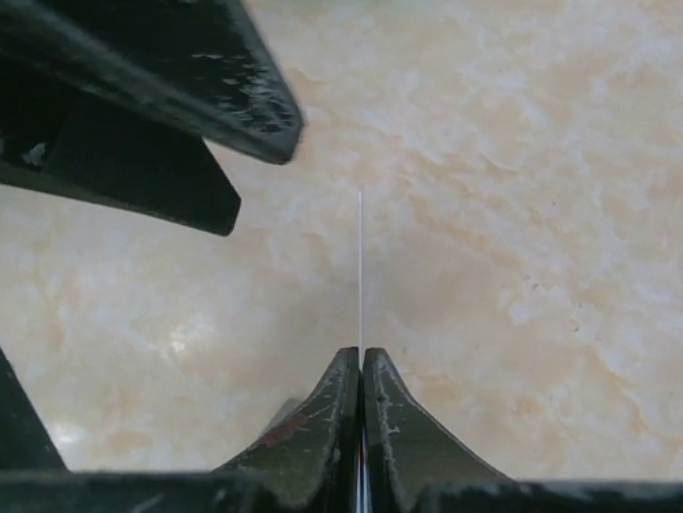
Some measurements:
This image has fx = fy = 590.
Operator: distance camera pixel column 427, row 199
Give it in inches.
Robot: 14.8 inches
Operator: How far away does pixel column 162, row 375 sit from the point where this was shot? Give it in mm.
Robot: 326 millimetres
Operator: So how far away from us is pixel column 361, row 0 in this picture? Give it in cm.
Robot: 46.1 centimetres
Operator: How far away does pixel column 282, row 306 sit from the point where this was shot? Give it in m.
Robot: 0.344 metres
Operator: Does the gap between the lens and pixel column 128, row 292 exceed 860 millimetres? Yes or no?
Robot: no
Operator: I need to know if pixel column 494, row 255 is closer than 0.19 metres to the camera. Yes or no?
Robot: no
